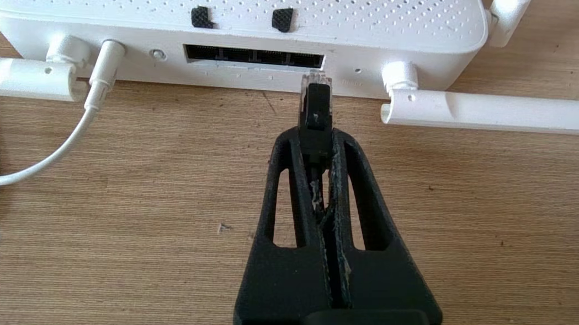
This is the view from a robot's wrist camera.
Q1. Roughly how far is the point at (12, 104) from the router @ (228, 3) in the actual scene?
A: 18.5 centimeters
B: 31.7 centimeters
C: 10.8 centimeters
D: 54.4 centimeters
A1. C

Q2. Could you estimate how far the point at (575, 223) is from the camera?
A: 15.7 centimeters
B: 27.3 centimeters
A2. A

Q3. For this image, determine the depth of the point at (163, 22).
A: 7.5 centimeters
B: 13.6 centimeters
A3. B

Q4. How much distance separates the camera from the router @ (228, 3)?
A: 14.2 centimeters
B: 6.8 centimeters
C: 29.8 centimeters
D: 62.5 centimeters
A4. A

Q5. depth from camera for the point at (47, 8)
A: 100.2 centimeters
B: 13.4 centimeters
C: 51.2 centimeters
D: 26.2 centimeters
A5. B

